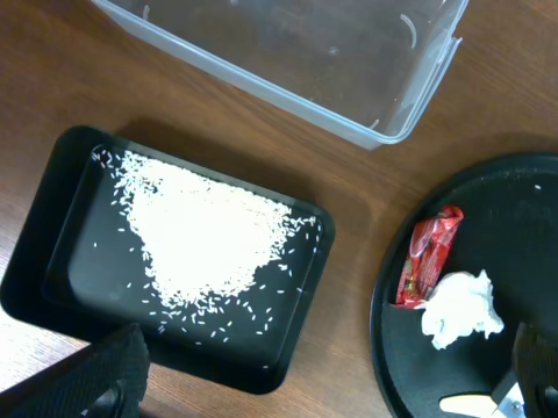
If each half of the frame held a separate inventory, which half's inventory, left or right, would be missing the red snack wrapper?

Left

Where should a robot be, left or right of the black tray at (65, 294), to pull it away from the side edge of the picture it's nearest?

Right

